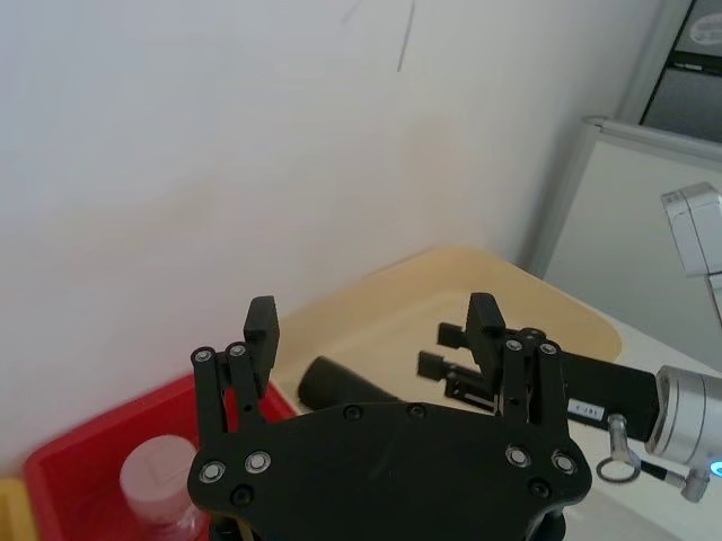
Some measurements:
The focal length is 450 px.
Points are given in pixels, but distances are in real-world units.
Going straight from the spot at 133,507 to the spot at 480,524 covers 297 mm.
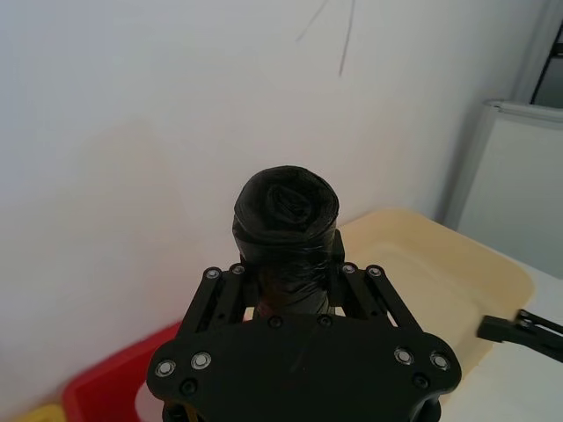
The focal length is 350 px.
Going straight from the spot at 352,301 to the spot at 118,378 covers 305 mm.
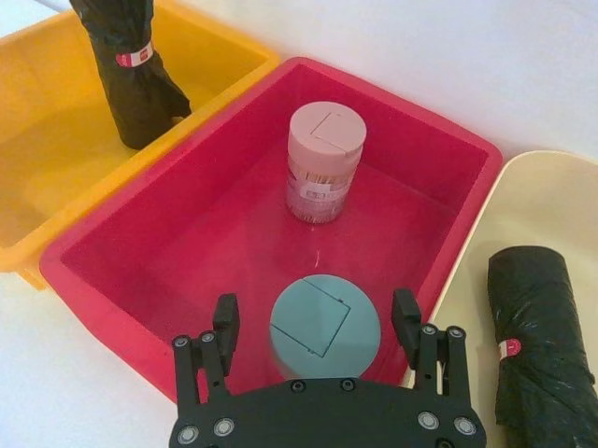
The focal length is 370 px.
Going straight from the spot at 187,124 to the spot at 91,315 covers 132 mm.
